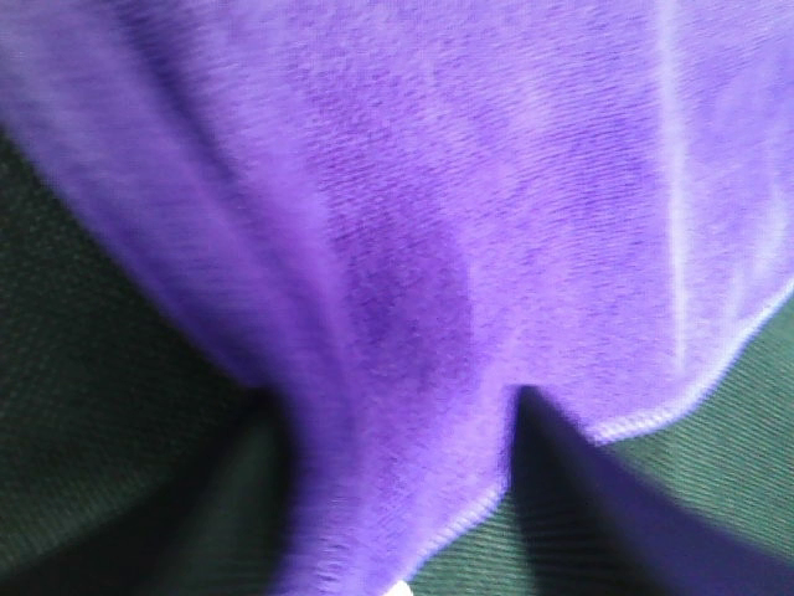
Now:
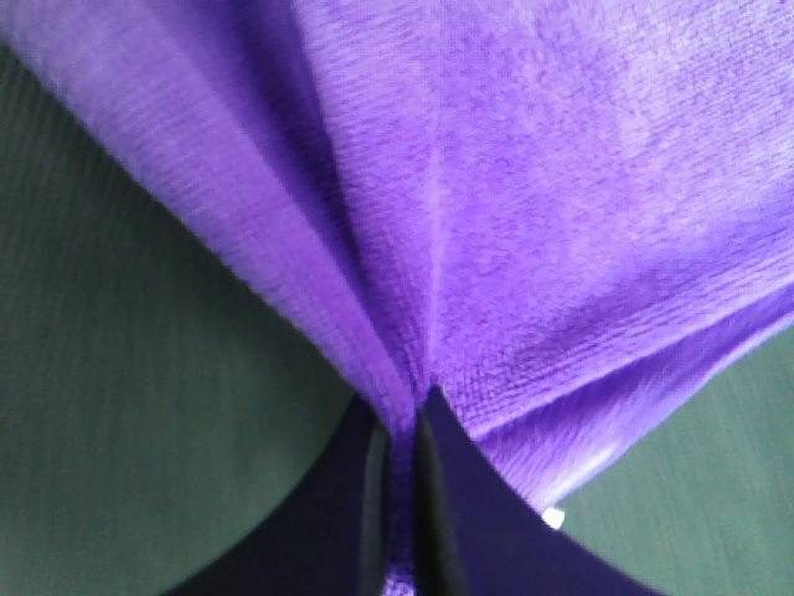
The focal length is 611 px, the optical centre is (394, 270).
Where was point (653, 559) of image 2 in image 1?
out of view
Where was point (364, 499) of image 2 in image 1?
on the gripper
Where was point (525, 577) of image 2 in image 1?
on the gripper
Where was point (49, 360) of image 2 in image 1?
out of view
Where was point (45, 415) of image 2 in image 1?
out of view
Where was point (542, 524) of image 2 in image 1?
on the gripper
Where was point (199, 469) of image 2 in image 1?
out of view
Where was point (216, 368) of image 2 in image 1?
out of view
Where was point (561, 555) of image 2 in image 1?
on the gripper
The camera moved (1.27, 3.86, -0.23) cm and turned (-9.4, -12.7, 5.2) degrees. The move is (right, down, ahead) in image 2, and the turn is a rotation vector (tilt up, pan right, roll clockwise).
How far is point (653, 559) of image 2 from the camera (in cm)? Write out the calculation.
Same point in image 1: out of view, so can't triangulate
Depth ≈ 20.0 cm
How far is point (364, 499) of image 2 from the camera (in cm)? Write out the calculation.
Same point in image 1: it moves with the camera, so can't triangulate
Depth ≈ 7.8 cm
